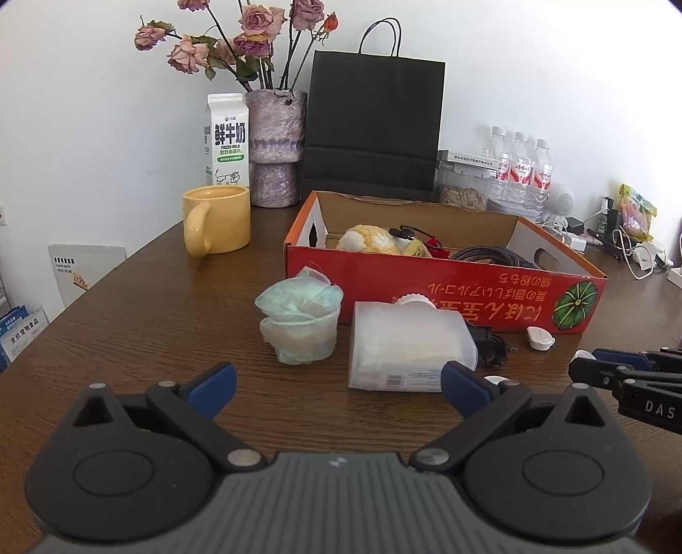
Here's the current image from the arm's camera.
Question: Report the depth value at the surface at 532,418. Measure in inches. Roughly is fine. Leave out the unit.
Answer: 3

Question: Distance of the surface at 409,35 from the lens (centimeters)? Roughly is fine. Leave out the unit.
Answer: 55

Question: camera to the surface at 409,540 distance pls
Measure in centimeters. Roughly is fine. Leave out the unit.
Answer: 4

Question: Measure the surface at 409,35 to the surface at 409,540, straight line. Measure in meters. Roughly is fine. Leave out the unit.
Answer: 0.78

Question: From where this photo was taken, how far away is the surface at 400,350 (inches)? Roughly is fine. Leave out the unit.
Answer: 8

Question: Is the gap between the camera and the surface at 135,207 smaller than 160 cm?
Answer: yes

